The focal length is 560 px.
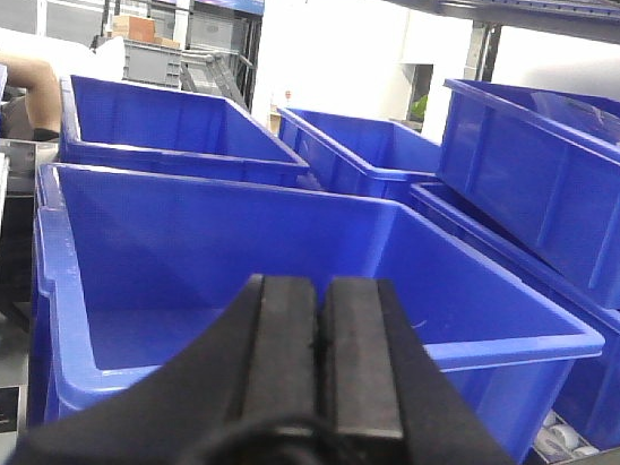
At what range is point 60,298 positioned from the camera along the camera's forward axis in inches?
13.85

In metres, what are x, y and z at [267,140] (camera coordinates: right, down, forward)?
(-0.081, -0.175, 1.057)

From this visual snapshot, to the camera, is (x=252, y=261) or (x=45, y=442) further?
(x=252, y=261)

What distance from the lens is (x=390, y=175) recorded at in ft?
3.064

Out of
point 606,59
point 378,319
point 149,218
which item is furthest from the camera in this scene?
point 606,59

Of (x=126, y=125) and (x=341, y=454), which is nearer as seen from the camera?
(x=341, y=454)

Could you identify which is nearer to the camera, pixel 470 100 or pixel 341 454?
pixel 341 454

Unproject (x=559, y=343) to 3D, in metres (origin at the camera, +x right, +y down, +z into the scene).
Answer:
(0.207, 0.091, 0.475)

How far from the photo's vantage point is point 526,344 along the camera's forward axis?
46.0 cm

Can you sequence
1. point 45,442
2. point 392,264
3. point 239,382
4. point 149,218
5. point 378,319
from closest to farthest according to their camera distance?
point 45,442 < point 239,382 < point 378,319 < point 149,218 < point 392,264

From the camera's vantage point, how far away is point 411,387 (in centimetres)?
8.7

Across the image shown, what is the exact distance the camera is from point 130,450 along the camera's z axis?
62 millimetres

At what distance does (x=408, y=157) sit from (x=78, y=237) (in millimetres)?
889

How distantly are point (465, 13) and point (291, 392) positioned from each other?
1139 millimetres

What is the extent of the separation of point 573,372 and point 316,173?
56.1 centimetres

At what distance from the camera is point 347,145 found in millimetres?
1351

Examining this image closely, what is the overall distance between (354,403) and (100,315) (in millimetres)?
618

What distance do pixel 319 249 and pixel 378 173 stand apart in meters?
0.241

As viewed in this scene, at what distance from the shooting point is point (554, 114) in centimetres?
86.0

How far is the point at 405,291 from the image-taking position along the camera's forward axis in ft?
2.469

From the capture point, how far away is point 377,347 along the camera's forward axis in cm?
9.6

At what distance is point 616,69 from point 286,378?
3.774 ft

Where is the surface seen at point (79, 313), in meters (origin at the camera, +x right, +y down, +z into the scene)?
(-0.140, 0.049, 0.344)
